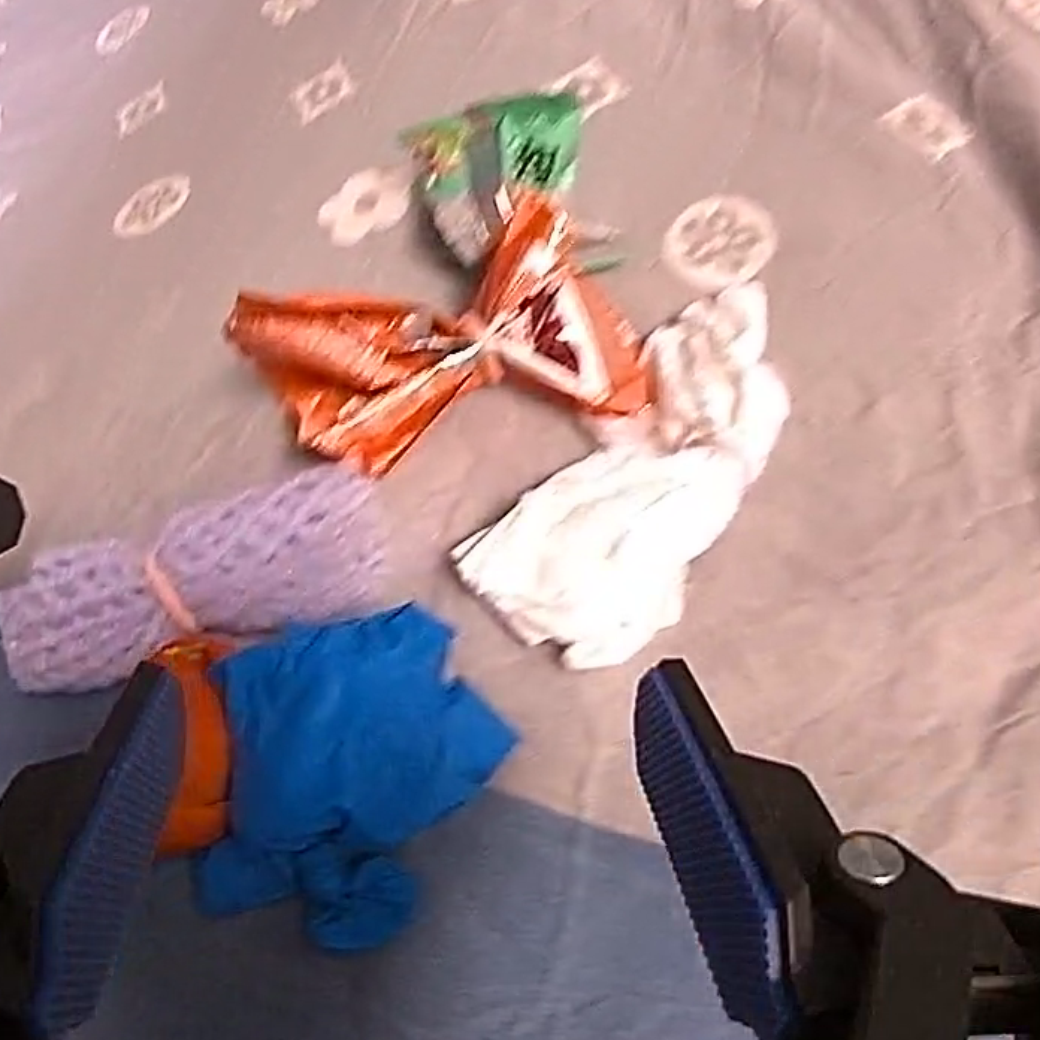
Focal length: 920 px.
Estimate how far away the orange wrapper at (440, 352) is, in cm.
32.3
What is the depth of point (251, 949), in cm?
22.0
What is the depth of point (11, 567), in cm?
33.3
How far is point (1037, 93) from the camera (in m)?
0.299
